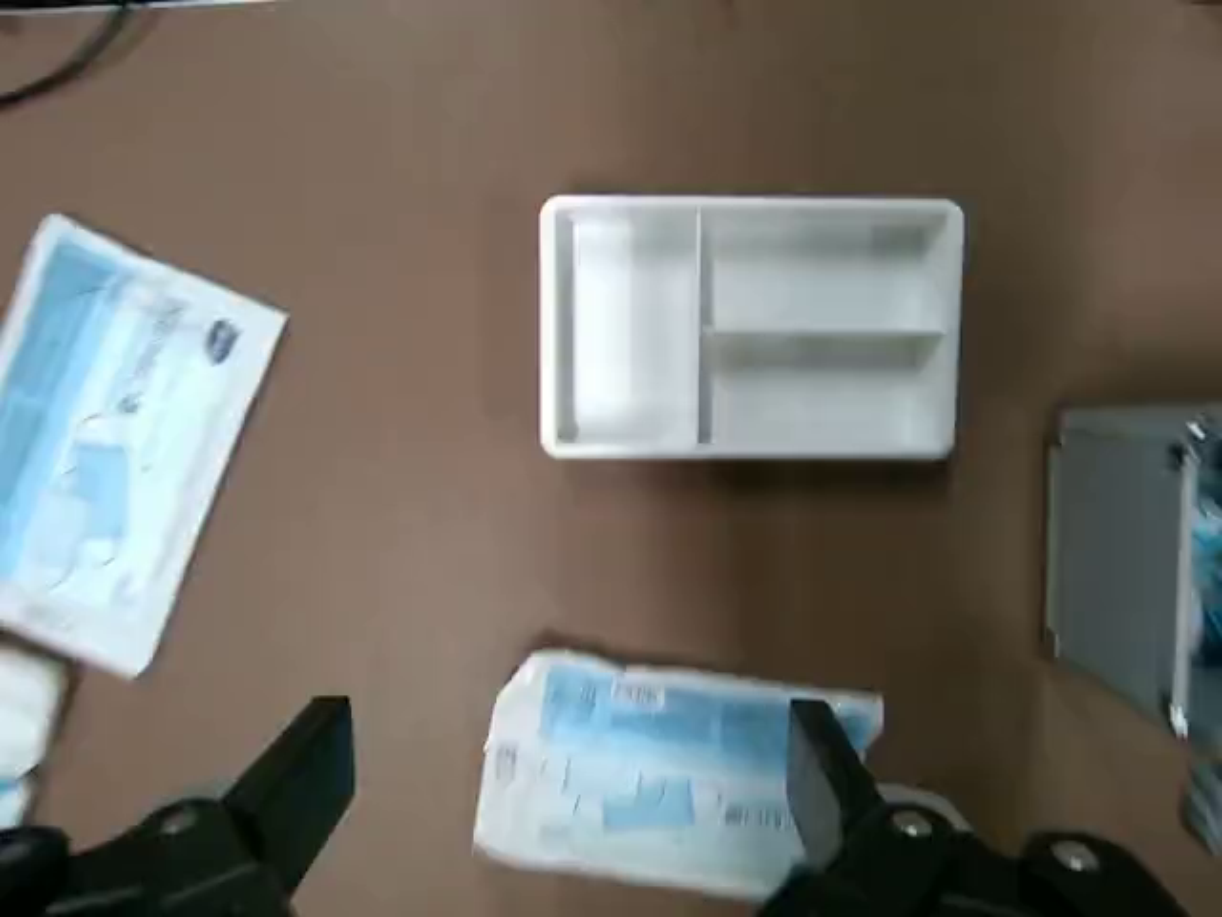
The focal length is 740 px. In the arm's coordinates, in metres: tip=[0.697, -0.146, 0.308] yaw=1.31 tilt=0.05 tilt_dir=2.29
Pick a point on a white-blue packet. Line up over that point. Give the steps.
White-blue packet: pixel (669, 774)
Where the gripper would land: (595, 509)
Offset right in the picture ≈ 0.045 m
Offset up in the picture ≈ -0.167 m
Picture right, in the arm's axes = (cos(yaw), sin(yaw)) = (cos(1.31), sin(1.31)) = (0.258, 0.966)
Picture up, in the arm's axes = (-sin(yaw), cos(yaw)) = (-0.966, 0.258)
Move = offset right × picture right + offset up × picture up = 0.045 × (0.258, 0.966) + (-0.167) × (-0.966, 0.258) = (0.173, 0.000) m
New position = tip + move = (0.697, -0.146) + (0.173, 0.000) = (0.870, -0.146) m
Distance to move = √(0.173² + 0.000²) = 0.173 m
Lined up before the move (within 0.02 m)? 0.173 ≥ 0.02, so no
